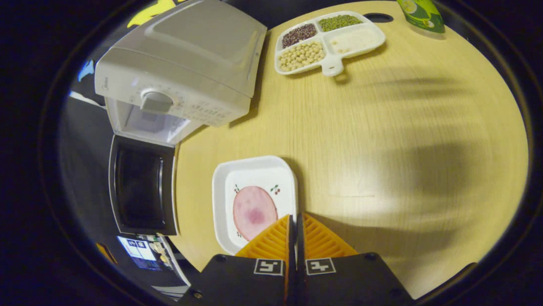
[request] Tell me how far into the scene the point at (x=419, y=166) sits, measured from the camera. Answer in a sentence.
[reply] The point at (x=419, y=166) is at a depth of 8.3 centimetres.
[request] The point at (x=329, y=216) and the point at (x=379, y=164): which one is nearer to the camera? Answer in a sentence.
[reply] Between the point at (x=329, y=216) and the point at (x=379, y=164), the one that comes first in depth is the point at (x=379, y=164).
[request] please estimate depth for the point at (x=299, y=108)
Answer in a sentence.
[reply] The depth of the point at (x=299, y=108) is 17.4 centimetres.
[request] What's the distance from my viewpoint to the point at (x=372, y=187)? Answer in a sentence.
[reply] Looking through the camera, the point at (x=372, y=187) is about 10.8 centimetres away.
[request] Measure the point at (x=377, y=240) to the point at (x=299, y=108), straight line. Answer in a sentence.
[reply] The straight-line distance between the point at (x=377, y=240) and the point at (x=299, y=108) is 17.5 centimetres.
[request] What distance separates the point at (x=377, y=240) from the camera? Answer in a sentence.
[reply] Relative to the camera, the point at (x=377, y=240) sits at a depth of 9.2 centimetres.
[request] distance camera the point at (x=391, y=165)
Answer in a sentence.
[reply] The distance from the camera to the point at (x=391, y=165) is 10.0 centimetres.
